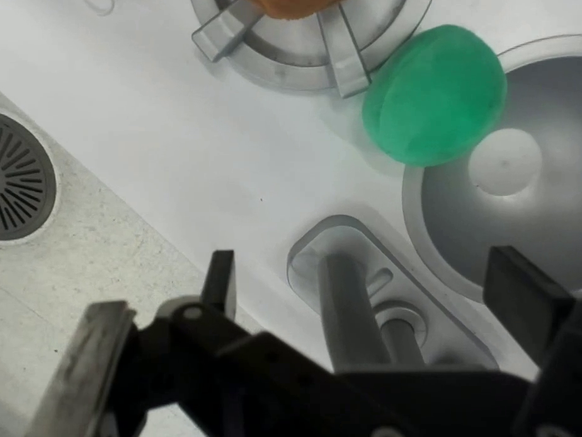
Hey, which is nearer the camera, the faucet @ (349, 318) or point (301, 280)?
the faucet @ (349, 318)
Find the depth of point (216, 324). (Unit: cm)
approximately 11.1 cm
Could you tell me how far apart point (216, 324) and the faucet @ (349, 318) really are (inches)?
approximately 5.3 in
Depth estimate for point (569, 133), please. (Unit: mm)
approximately 293 mm
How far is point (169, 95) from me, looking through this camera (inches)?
approximately 11.1 in
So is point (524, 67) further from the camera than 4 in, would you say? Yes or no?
yes
